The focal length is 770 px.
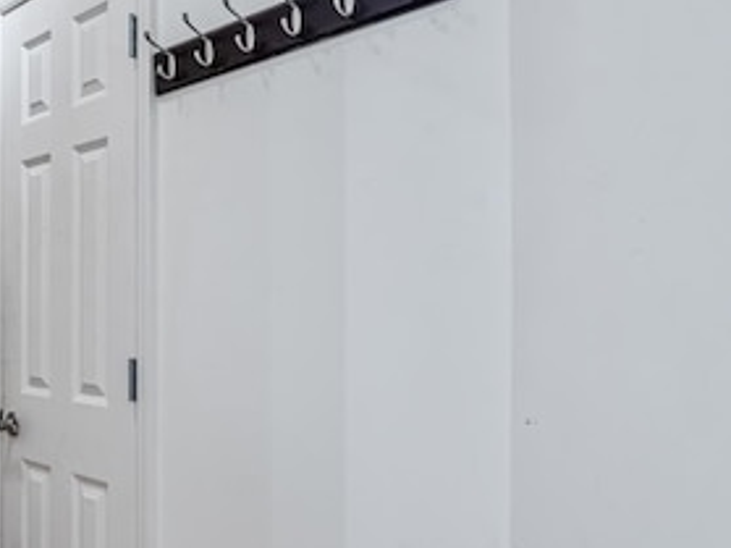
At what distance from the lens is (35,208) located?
1.87 m

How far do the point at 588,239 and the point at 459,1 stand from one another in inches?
15.1

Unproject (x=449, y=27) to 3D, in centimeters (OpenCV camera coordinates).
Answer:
(11, -35, 115)

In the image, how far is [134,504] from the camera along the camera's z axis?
1.57 m

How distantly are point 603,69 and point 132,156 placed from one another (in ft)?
3.21

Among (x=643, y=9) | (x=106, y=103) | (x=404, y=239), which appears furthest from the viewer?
(x=106, y=103)

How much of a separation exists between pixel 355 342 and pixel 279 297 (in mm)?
184

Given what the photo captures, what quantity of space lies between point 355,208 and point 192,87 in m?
0.49

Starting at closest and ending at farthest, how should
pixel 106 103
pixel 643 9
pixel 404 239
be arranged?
pixel 643 9
pixel 404 239
pixel 106 103

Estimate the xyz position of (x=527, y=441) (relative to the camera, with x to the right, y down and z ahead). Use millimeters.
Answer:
(201, 220, 1061)

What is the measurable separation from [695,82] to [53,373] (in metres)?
1.47

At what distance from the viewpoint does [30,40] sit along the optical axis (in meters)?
1.91

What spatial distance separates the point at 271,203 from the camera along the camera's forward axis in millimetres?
1362

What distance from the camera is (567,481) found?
1030 millimetres

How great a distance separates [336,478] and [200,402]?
0.35m

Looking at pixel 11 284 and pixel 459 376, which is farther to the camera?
pixel 11 284

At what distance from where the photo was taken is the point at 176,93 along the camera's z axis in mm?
1528

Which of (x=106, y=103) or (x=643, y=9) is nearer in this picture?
(x=643, y=9)

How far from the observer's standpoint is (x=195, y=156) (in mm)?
1498

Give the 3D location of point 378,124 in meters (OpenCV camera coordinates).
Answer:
(0.01, -0.23, 1.22)

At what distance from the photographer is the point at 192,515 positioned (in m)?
1.47

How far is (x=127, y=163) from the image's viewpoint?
162 cm
